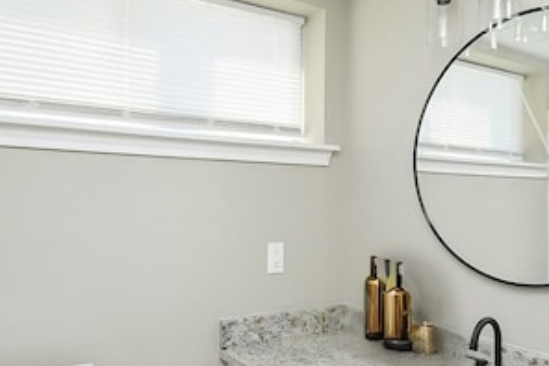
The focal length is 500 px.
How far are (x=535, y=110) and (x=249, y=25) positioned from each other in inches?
46.0

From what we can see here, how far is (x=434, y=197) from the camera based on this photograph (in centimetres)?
180

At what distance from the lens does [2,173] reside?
1.52 metres

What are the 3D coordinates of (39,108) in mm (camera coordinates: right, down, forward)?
(-793, -243, 1706)

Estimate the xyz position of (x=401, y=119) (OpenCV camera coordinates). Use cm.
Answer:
(50, -24, 197)

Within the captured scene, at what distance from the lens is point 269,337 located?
1.94 metres

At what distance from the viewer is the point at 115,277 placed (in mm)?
1679

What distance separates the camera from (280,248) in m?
2.04

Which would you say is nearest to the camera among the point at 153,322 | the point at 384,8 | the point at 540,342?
the point at 540,342

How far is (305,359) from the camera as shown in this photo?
5.63ft

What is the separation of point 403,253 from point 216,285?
735 millimetres

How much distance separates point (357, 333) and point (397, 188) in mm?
640

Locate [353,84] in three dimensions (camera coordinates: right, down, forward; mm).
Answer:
(344, -421, 2219)

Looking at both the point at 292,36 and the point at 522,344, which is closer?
the point at 522,344

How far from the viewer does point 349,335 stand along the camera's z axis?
2.06 meters

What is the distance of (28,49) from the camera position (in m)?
1.69

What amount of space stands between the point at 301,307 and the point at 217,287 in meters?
0.40

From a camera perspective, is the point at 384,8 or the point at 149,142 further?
the point at 384,8

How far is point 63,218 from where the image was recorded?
160cm

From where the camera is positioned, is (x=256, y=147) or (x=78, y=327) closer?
(x=78, y=327)

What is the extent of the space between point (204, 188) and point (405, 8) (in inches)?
40.8

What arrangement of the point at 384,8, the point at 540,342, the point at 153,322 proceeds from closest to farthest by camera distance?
1. the point at 540,342
2. the point at 153,322
3. the point at 384,8

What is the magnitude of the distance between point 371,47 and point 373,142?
395 millimetres
